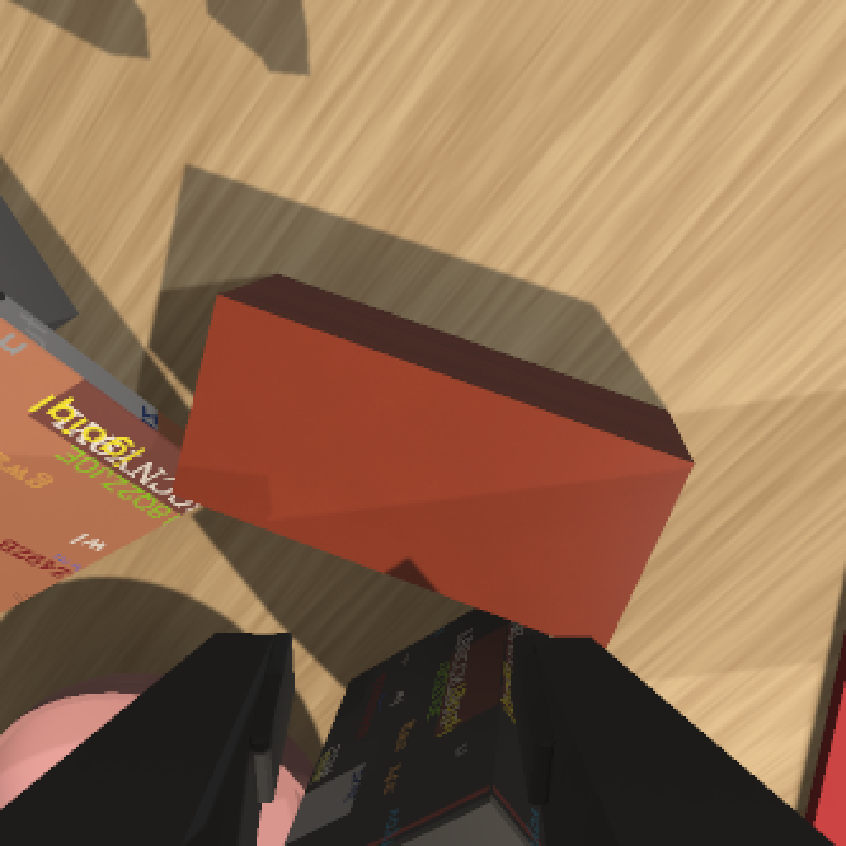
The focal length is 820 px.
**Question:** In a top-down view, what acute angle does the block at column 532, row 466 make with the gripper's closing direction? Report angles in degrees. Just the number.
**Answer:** 17

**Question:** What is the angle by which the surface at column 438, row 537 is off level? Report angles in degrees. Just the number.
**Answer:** 0

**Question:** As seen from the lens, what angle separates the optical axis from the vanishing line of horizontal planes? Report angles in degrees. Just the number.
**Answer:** 71

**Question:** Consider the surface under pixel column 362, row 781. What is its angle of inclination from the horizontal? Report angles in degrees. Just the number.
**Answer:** 90

